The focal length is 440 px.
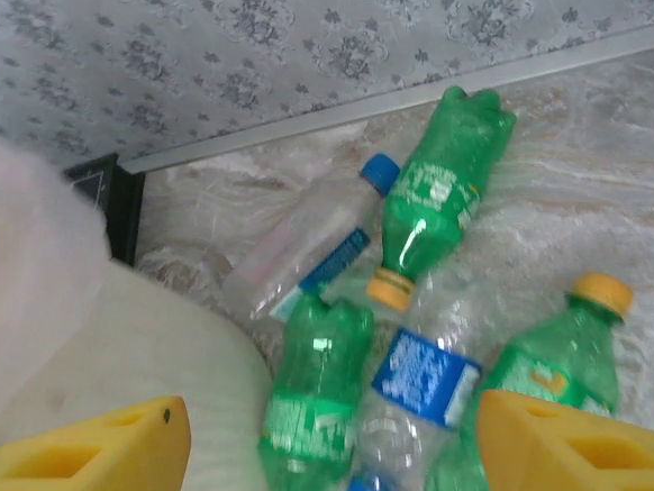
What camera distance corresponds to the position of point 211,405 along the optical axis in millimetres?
251

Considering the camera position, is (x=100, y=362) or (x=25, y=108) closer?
(x=100, y=362)

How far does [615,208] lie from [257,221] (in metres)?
0.281

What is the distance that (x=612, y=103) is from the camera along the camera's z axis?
31.7cm

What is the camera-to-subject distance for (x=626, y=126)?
1.008 feet

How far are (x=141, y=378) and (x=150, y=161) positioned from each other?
36.4 cm

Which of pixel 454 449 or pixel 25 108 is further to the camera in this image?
pixel 25 108

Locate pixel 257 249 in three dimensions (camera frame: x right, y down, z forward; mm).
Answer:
(-53, 3, 335)

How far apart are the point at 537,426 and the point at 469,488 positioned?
0.592ft

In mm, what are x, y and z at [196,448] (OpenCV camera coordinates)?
(-69, 107, 228)

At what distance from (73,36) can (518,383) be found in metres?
0.428

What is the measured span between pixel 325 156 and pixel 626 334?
10.53 inches

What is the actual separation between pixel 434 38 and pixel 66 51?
12.60 inches

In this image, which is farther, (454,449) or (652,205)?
(652,205)

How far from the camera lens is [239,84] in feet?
1.381

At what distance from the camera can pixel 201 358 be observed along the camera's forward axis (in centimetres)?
26.0

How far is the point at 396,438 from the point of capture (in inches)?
9.85

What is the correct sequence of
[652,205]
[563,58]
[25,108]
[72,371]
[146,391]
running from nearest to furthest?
[72,371], [146,391], [652,205], [563,58], [25,108]

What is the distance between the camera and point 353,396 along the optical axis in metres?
0.276

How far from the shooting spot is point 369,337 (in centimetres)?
29.5

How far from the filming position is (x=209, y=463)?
23.7 cm

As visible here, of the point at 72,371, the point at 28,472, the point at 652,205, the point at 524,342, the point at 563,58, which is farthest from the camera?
the point at 563,58

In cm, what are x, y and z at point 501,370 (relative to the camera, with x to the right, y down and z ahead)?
(9.5, 6.8, 23.7)
